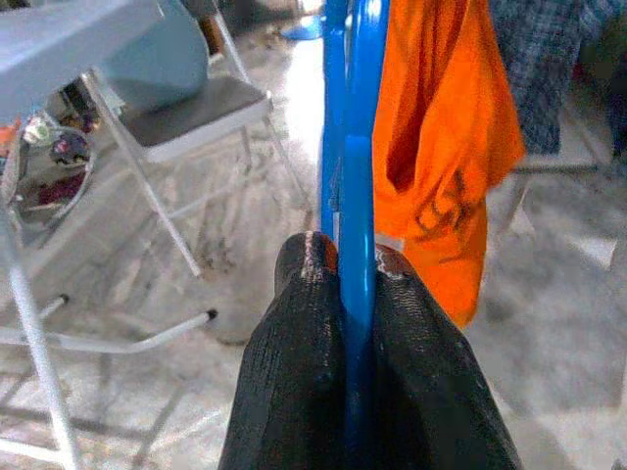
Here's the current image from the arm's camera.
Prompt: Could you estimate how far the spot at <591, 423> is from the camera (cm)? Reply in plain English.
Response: The distance between the lens and the spot at <591, 423> is 73.8 cm.

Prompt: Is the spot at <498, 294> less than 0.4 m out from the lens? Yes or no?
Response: no

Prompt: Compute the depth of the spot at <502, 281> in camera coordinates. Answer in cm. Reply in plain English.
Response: The camera is separated from the spot at <502, 281> by 99.0 cm.

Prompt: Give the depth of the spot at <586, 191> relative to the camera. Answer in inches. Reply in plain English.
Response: Measured from the camera, the spot at <586, 191> is 46.3 in away.

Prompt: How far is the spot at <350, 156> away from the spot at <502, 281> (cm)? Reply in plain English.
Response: The direct distance between the spot at <350, 156> and the spot at <502, 281> works out to 102.6 cm.

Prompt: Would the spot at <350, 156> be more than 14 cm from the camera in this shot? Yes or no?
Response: no

